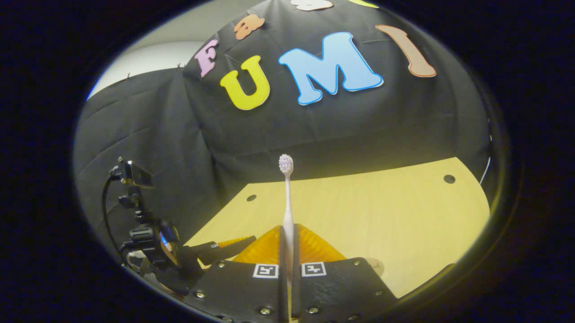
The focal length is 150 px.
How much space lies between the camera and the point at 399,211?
0.949ft

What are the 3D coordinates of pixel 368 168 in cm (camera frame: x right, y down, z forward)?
(33.8, 1.7, 53.5)

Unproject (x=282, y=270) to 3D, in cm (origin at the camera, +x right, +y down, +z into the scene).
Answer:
(-0.3, 7.4, 6.6)

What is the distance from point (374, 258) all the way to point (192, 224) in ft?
3.354

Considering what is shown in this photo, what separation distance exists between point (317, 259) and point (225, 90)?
2.901ft

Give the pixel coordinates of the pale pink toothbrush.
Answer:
(287, 202)

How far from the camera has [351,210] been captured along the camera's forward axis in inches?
15.10

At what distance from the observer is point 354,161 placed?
0.553 m

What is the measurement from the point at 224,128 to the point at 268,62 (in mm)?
510

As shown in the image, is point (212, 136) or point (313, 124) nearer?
point (313, 124)

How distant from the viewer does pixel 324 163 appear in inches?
25.01

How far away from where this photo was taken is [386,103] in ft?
1.190

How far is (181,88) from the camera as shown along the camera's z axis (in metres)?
0.690

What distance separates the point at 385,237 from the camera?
0.241 meters

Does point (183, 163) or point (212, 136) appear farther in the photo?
point (212, 136)

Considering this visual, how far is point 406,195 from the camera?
322mm

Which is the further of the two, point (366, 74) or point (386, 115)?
point (386, 115)

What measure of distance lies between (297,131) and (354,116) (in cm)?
25.9
